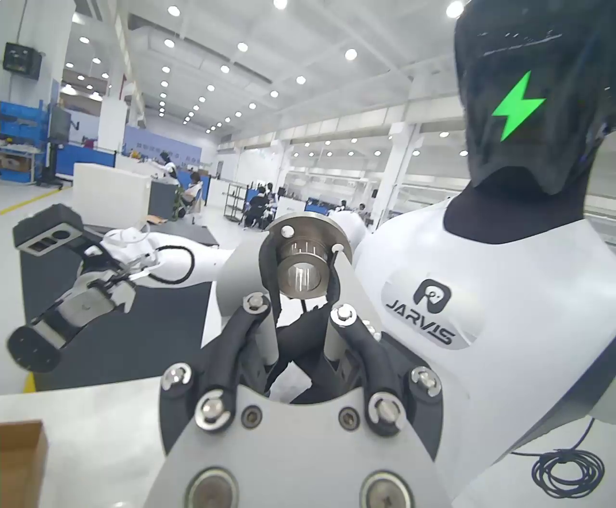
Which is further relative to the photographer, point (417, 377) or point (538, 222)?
point (538, 222)

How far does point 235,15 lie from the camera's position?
4374 mm

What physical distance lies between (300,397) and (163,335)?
2.486 ft

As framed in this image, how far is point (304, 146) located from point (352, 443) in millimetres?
8498

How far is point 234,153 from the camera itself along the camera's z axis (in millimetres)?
7284

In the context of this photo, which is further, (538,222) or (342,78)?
(342,78)

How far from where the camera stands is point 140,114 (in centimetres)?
656.3

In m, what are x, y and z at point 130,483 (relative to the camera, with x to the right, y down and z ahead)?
(-0.299, 0.400, 0.362)

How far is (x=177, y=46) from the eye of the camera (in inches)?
220.33

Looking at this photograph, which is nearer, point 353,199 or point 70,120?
point 70,120

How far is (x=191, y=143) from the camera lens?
7069 millimetres

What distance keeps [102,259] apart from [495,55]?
0.54 m

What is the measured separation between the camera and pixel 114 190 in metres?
0.91

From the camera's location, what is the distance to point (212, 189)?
19.971 feet

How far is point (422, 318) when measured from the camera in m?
0.23

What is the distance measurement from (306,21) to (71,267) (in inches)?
229.67

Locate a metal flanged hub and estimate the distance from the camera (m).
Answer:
[309,235], 0.128 m

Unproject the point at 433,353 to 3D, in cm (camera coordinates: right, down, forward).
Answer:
(13.1, 9.5, 21.9)
